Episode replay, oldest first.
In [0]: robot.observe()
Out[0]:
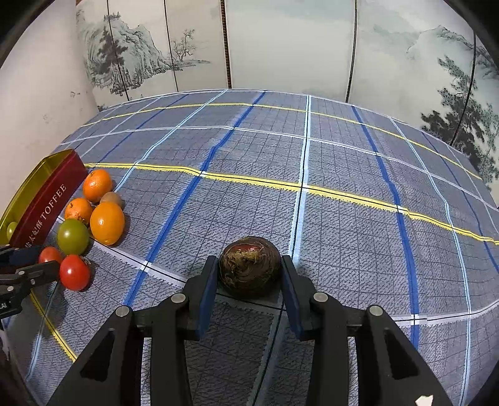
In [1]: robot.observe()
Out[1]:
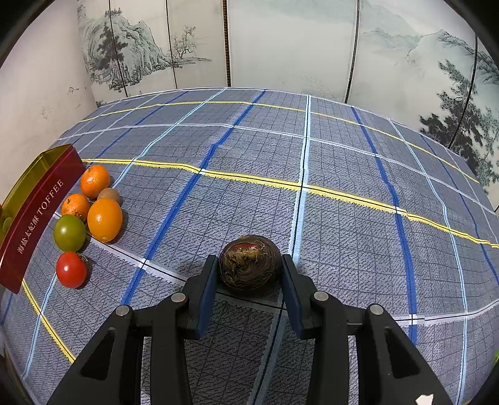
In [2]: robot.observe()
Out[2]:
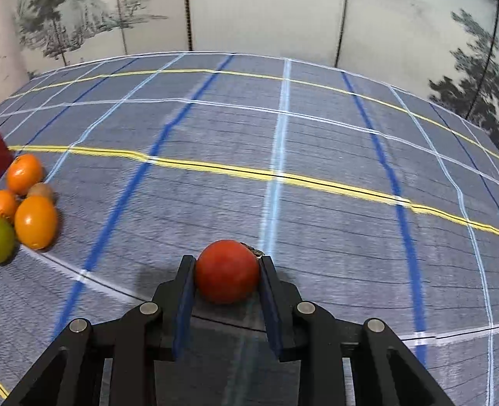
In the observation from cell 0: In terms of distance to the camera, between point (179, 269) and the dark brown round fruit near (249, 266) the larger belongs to point (179, 269).
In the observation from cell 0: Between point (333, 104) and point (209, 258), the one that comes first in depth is point (209, 258).
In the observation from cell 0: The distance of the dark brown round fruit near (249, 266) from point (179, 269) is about 2 in.
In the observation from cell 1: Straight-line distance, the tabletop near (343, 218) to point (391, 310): 3 in.
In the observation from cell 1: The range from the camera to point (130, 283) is 5 in.
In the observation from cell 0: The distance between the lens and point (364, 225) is 6 in.
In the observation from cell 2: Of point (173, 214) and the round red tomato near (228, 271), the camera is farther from point (173, 214).
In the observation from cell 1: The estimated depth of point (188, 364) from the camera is 3 in.
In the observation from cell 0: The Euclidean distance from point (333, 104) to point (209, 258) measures 16 in.
